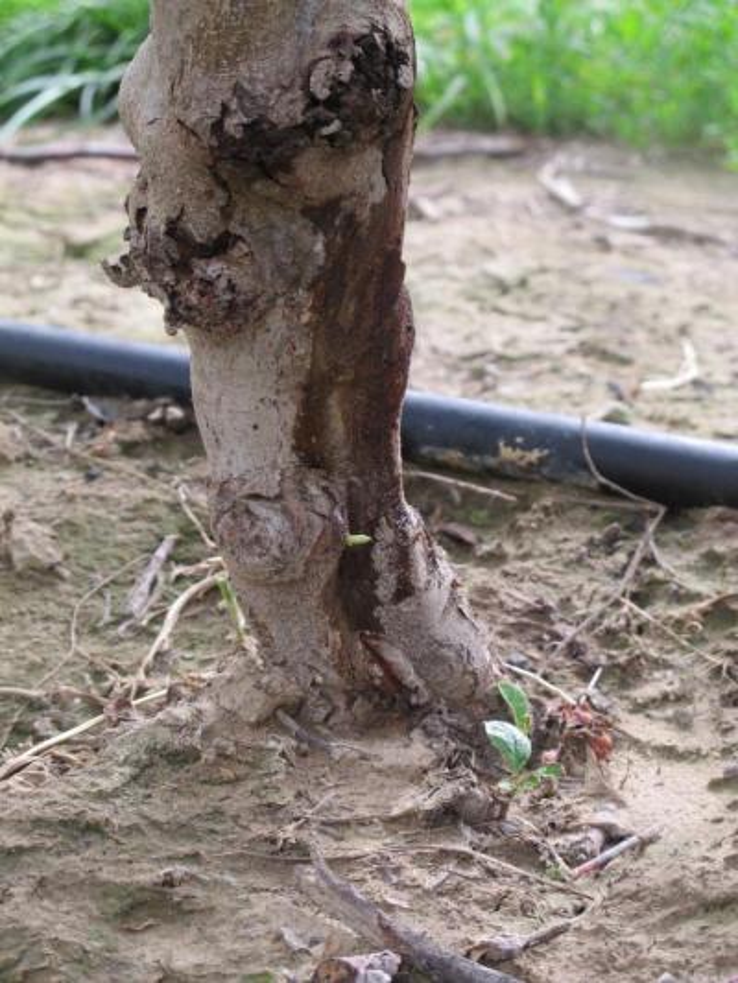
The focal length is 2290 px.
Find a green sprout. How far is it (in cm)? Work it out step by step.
Position in the image: (517, 742)
Opposite edges: (504, 681), (528, 790)
Size in pixels = sqrt((528 - 504)^2 + (790 - 681)^2) = 112 px
Actual size ≈ 3.5 cm
Distance = focal length * actual size / size in pixels = 2290 * 3.5 / 112 = 71.6 cm
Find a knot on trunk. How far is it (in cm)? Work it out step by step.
Position in the image: (327, 109)
Opposite edges: (214, 153), (412, 65)
Size in pixels = sqrt((412 - 214)^2 + (153 - 65)^2) = 217 px
Actual size ≈ 6.0 cm
Distance = focal length * actual size / size in pixels = 2290 * 6.0 / 217 = 63.3 cm
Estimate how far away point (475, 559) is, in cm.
92.2
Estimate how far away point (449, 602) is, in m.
0.77
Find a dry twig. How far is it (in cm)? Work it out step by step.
Position in the image: (393, 930)
Opposite edges: (305, 878), (517, 982)
Size in pixels = sqrt((517 - 305)^2 + (982 - 878)^2) = 236 px
Actual size ≈ 6.8 cm
Distance = focal length * actual size / size in pixels = 2290 * 6.8 / 236 = 66.0 cm
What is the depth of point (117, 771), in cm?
74.0
